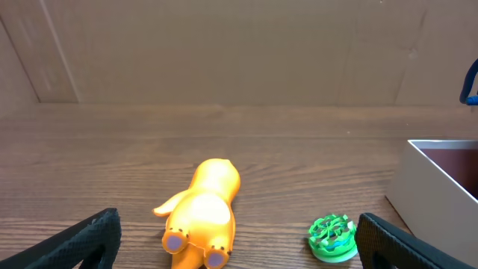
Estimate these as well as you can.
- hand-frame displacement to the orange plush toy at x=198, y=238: 1in left, then 4in down, then 3in forward
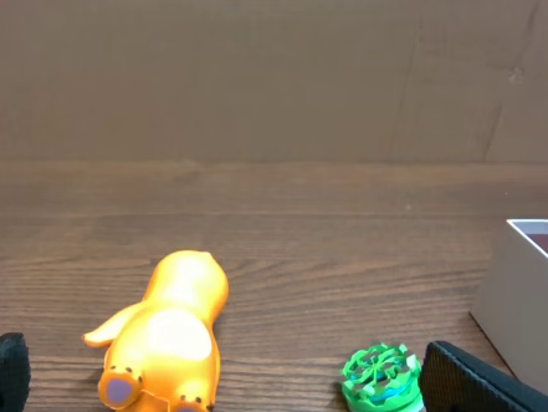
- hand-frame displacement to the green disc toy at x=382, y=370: 4in right, then 5in down, then 4in forward
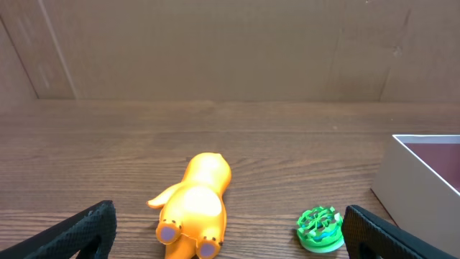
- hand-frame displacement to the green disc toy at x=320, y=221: 4in right, then 5in down, then 4in forward
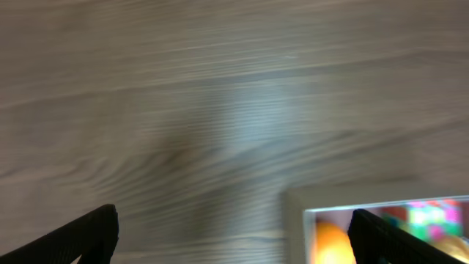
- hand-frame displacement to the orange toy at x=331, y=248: 4in right, then 6in down, then 4in forward
